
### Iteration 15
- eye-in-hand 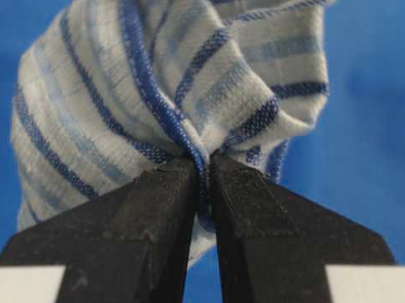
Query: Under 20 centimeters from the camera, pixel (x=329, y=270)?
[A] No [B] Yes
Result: B
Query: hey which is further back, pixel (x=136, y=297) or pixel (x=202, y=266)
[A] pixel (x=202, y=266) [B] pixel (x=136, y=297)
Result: A
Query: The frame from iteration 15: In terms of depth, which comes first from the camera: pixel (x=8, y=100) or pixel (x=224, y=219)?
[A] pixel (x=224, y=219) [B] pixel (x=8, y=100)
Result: A

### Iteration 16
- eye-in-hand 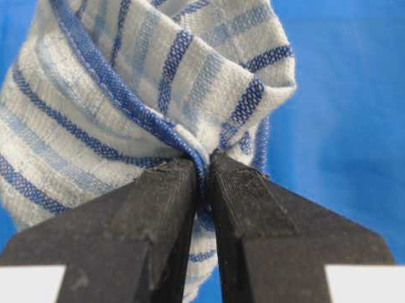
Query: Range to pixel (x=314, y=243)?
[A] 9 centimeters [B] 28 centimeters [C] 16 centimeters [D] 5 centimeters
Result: A

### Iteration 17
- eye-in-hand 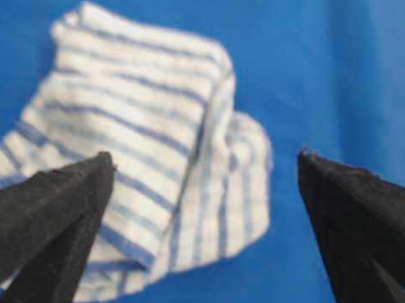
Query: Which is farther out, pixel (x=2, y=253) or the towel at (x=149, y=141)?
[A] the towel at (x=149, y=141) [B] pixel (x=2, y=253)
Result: A
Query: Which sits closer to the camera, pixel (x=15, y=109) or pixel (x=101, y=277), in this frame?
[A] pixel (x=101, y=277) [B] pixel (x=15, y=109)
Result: A
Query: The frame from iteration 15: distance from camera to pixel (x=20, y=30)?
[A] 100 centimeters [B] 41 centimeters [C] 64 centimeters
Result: B
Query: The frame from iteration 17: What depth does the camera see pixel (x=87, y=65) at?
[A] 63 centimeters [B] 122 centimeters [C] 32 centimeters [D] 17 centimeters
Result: C
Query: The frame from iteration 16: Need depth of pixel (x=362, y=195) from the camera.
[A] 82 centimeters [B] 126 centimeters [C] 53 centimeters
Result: C
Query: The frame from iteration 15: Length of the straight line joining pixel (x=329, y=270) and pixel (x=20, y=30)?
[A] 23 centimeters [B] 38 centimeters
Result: B
